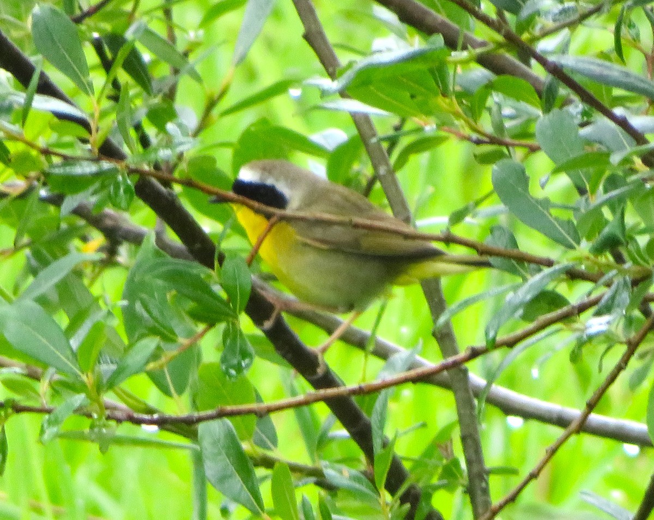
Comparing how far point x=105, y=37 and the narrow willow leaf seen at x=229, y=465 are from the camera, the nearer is the narrow willow leaf seen at x=229, y=465.
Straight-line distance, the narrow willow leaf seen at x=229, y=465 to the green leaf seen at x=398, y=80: 6.8 in.
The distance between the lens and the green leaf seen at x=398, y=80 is 21.7 in.
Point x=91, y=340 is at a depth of 20.7 in.
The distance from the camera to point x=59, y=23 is 21.7 in.
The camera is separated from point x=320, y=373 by 24.6 in.
